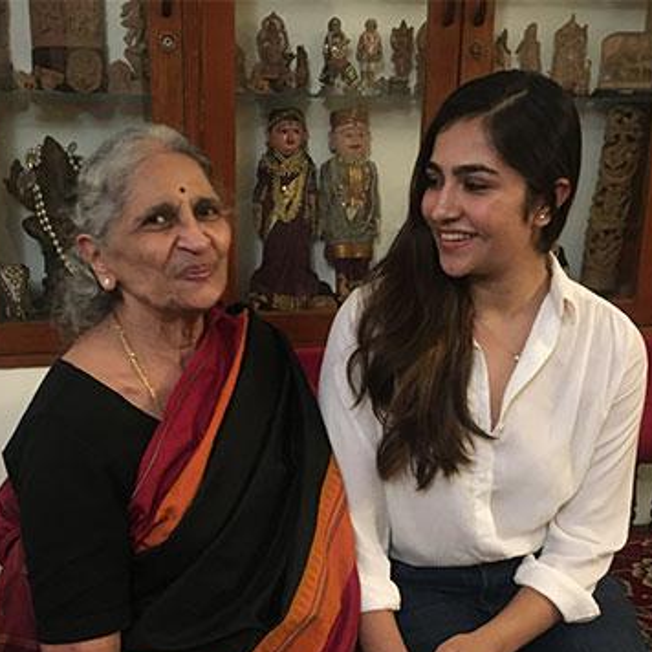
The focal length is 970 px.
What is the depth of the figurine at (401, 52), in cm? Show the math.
Edges: (403, 20), (402, 94)
Physical size ≈ 15.0 cm
Size in the image = √((403 − 402)² + (94 − 20)²) = 74 px
Distance = focal length × physical size ÷ size in the image = 970 × 15.0 ÷ 74 = 196.6 cm
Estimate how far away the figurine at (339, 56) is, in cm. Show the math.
Edges: (338, 17), (338, 94)
Physical size ≈ 15.8 cm
Size in the image = 94 − 17 = 77 px
Distance = focal length × physical size ÷ size in the image = 970 × 15.8 ÷ 77 = 199.0 cm
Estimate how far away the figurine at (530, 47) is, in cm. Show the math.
Edges: (529, 23), (531, 71)
Physical size ≈ 9.9 cm
Size in the image = √((531 − 529)² + (71 − 23)²) = 48 px
Distance = focal length × physical size ÷ size in the image = 970 × 9.9 ÷ 48 = 200.1 cm
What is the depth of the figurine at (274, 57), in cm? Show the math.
Edges: (273, 12), (271, 93)
Physical size ≈ 16.0 cm
Size in the image = √((273 − 271)² + (93 − 12)²) = 81 px
Distance = focal length × physical size ÷ size in the image = 970 × 16.0 ÷ 81 = 191.6 cm
